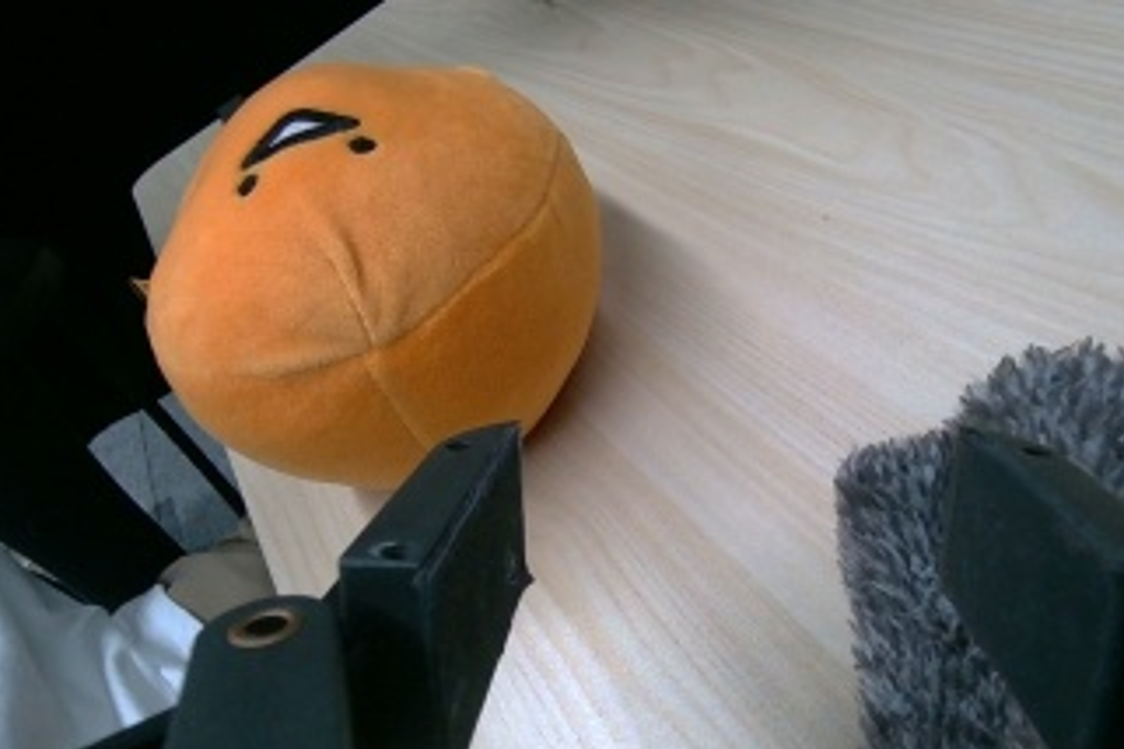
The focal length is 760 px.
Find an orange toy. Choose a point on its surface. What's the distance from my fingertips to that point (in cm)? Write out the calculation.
Where the fingertips would meet: at (720, 464), depth ~ 11.2 cm
Orange toy: at (376, 292), depth ~ 16.8 cm
Ahead = object depth - fingertip depth = 16.8 - 11.2 = 5.6 cm
Right of the fingertips ~ -7.2 cm
Down from the fingertips ~ -3.5 cm
Distance = sqrt(ahead**2 + right**2 + down**2) = sqrt(5.6**2 + (-7.2)**2 + (-3.5)**2) = 9.8 cm
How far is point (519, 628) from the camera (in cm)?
19.1
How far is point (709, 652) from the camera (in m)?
0.17
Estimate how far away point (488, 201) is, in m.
0.18
